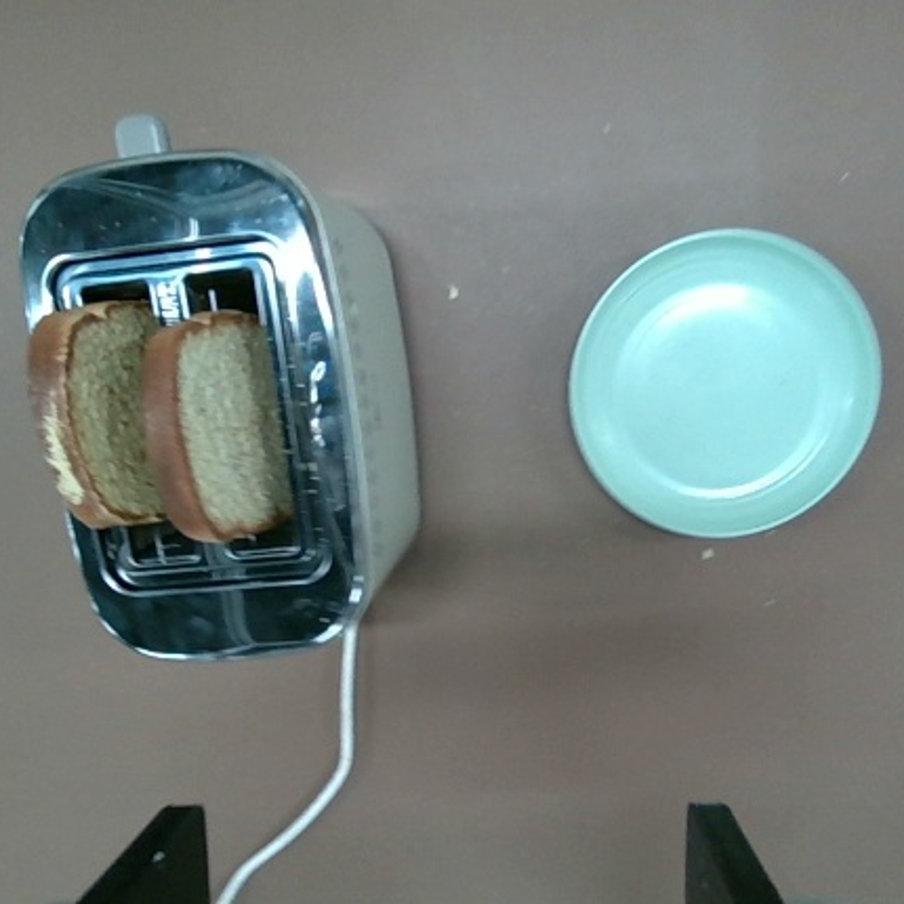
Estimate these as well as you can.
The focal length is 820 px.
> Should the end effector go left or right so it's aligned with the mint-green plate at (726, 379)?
right
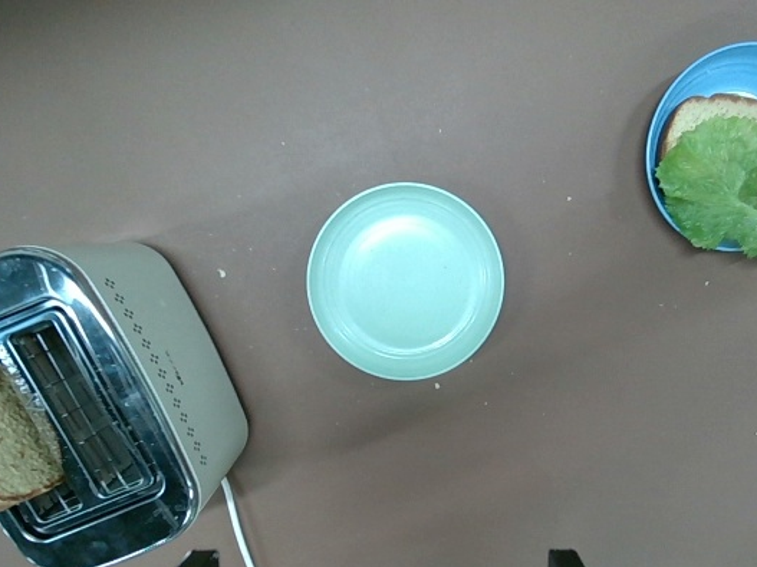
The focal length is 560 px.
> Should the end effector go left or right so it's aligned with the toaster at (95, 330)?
left
